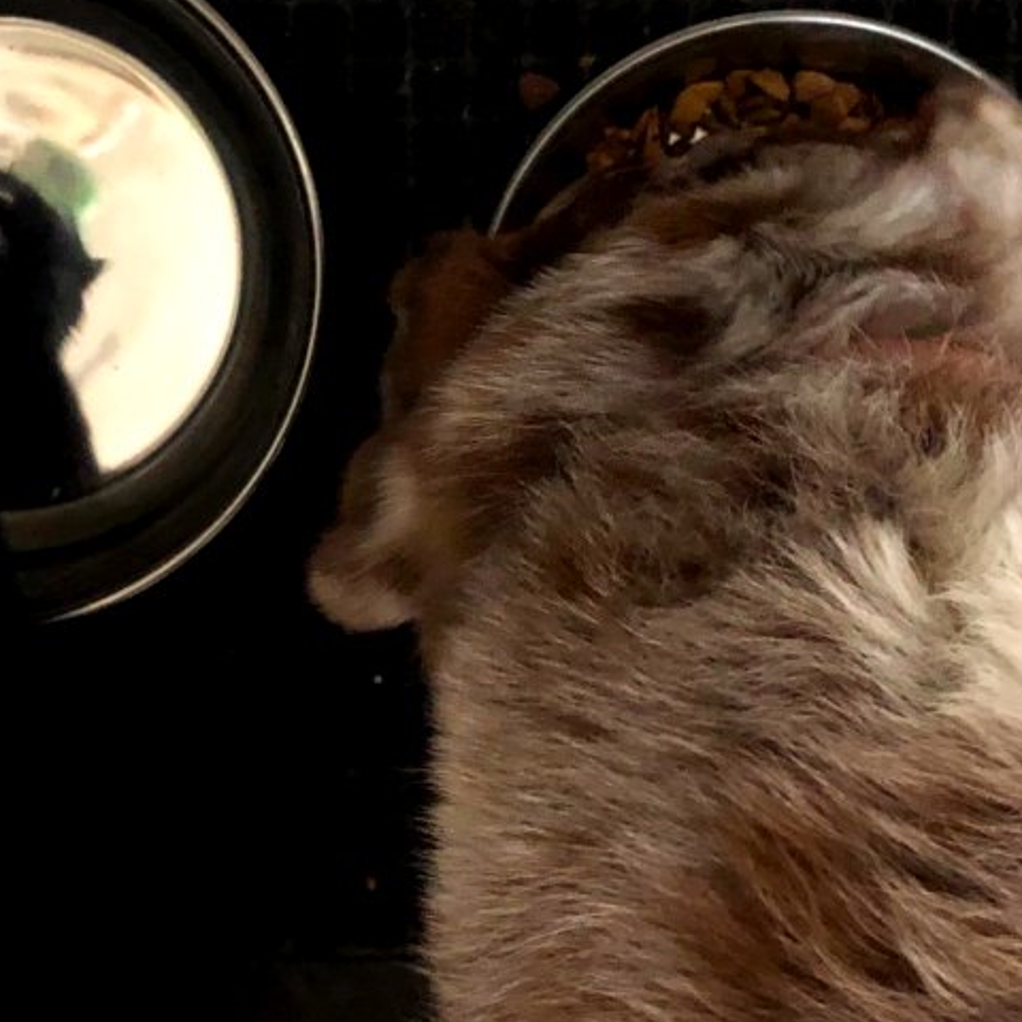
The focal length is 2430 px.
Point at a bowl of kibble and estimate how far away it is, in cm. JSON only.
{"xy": [737, 96], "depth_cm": 84.2}
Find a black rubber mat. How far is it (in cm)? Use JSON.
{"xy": [392, 152], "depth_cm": 91.0}
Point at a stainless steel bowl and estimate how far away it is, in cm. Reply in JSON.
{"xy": [41, 118], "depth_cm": 91.5}
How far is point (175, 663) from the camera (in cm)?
91.3
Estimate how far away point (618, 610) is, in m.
0.687
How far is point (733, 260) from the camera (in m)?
0.705
